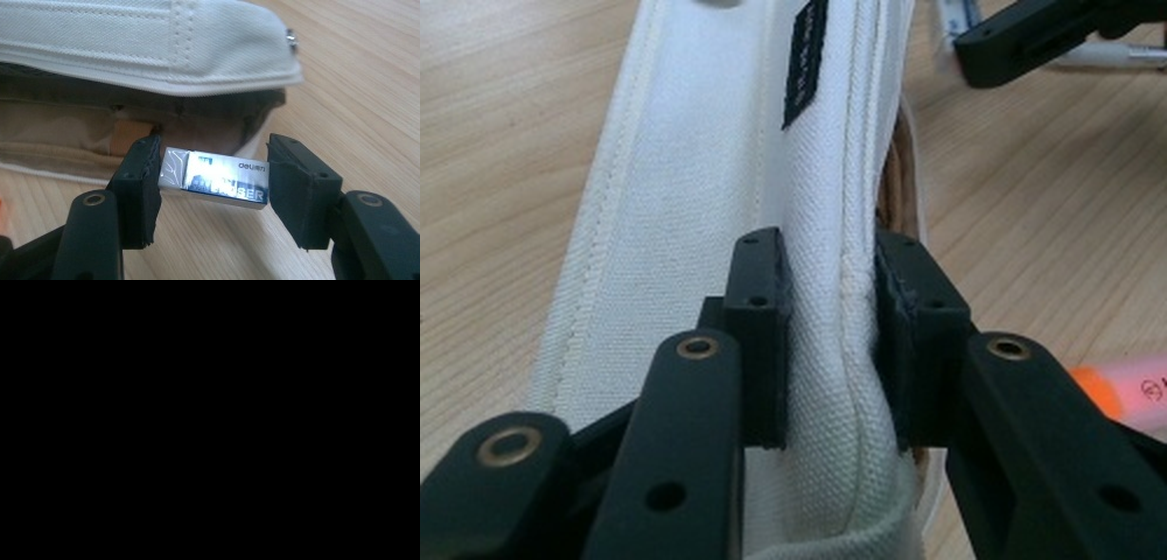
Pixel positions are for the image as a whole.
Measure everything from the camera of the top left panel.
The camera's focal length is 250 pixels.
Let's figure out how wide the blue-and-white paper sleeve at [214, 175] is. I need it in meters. 0.013 meters.
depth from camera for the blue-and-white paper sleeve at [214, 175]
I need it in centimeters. 8.4 centimeters.
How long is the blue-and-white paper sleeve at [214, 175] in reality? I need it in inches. 1.1 inches.
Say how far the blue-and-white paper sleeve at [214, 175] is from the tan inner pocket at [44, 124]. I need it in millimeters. 138 millimeters.
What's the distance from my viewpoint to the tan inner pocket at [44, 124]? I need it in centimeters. 16.9 centimeters.
